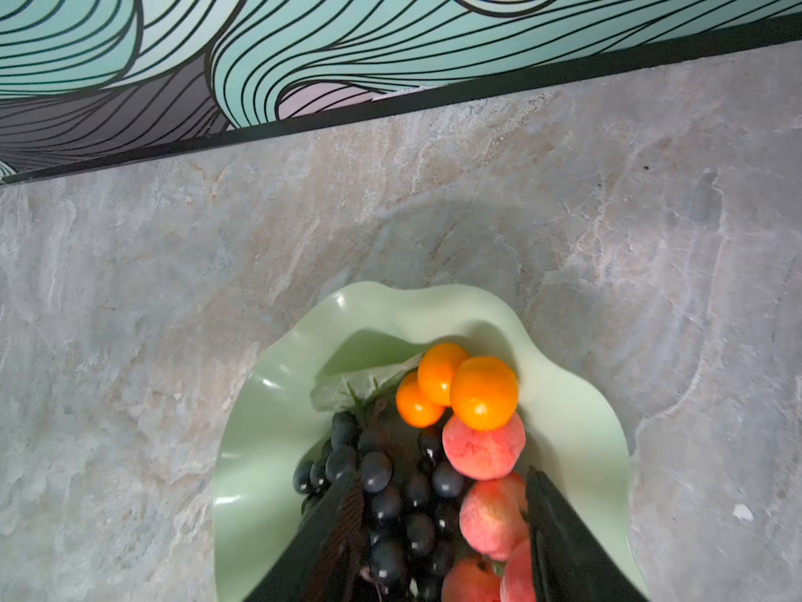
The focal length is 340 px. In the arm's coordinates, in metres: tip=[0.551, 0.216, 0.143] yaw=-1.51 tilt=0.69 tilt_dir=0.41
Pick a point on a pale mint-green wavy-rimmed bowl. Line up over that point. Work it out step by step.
Pale mint-green wavy-rimmed bowl: at (372, 324)
Where the gripper would land: (477, 435)
Gap right in the image: about -0.060 m
Gap up in the image: about 0.052 m
Image right, in the arm's axes = (cos(yaw), sin(yaw)) = (cos(-1.51), sin(-1.51)) = (0.061, -0.998)
Image up, in the arm's axes = (-sin(yaw), cos(yaw)) = (0.998, 0.061)
Move = gap right * image right + gap up * image up = -0.060 * (0.061, -0.998) + 0.052 * (0.998, 0.061) = (0.048, 0.063) m
Goal = tip + move = (0.551, 0.216) + (0.048, 0.063) = (0.599, 0.279) m
Length of the move = sqrt(0.048^2 + 0.063^2) = 0.079 m
Lined up before moving (within 0.02 m)? 0.079 >= 0.02, so no
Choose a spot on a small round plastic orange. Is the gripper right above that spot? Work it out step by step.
Small round plastic orange: at (422, 412)
Where the gripper would land: (477, 435)
Gap right in the image: about -0.038 m
Gap up in the image: about 0.004 m
Image right, in the arm's axes = (cos(yaw), sin(yaw)) = (cos(-1.51), sin(-1.51)) = (0.061, -0.998)
Image up, in the arm's axes = (-sin(yaw), cos(yaw)) = (0.998, 0.061)
Move = gap right * image right + gap up * image up = -0.038 * (0.061, -0.998) + 0.004 * (0.998, 0.061) = (0.002, 0.038) m
Goal = tip + move = (0.551, 0.216) + (0.002, 0.038) = (0.553, 0.254) m
Length of the move = sqrt(0.002^2 + 0.038^2) = 0.038 m
Lined up (within 0.02 m)? 0.038 >= 0.02, so no
